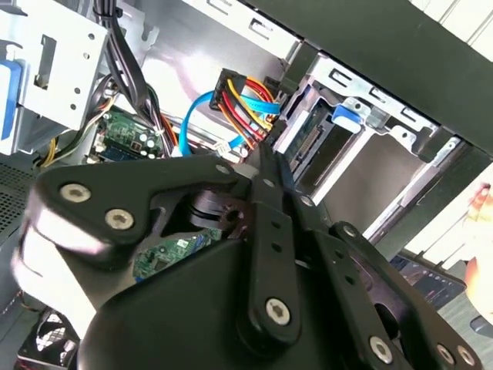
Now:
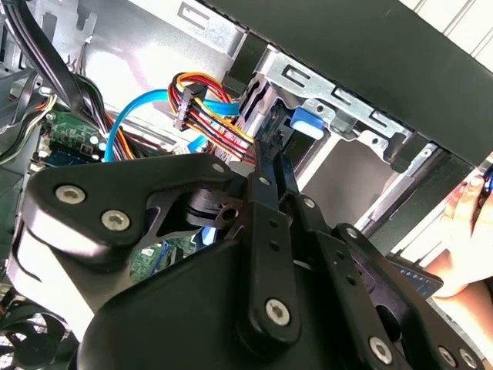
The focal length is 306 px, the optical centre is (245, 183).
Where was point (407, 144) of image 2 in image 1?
[434, 137]
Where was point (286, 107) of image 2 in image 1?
[328, 105]
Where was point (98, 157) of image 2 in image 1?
[146, 153]
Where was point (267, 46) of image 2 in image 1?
[318, 53]
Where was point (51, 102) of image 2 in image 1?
[110, 104]
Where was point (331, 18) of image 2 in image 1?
[372, 31]
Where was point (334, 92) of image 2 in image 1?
[372, 92]
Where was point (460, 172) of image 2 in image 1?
[481, 162]
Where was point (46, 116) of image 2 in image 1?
[104, 115]
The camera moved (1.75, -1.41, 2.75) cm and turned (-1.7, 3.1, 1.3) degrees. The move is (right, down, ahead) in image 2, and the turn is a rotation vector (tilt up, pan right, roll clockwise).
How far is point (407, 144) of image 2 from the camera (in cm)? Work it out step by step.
In image 1: (434, 137)
Lens distortion: small
Corrected for the turn = (434, 137) rotated by (1.7, -3.1, -1.3) degrees = (412, 125)
Disparity in y = 125 − 144 = -19 px
Pixels from centre = 125 − 183 = -58 px
Depth = (focal length × move down − pixels from centre × move ahead) / disparity = (306 × (-1.41) − (-58) × 2.75) / (-19) = (-431.46 − (-159.5)) / (-19) = -271.96 / (-19) = 14.3 cm
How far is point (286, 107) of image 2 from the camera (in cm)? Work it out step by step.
In image 1: (328, 105)
Lens distortion: small
Corrected for the turn = (328, 105) rotated by (1.7, -3.1, -1.3) degrees = (309, 95)
Disparity in x = 309 − 286 = 23 px
Pixels from centre = 309 − 245 = 64 px
Depth = (focal length × move right − pixels from centre × move ahead) / disparity = (306 × 1.75 − 64 × 2.75) / 23 = (535.5 − 176) / 23 = 359.5 / 23 = 15.6 cm
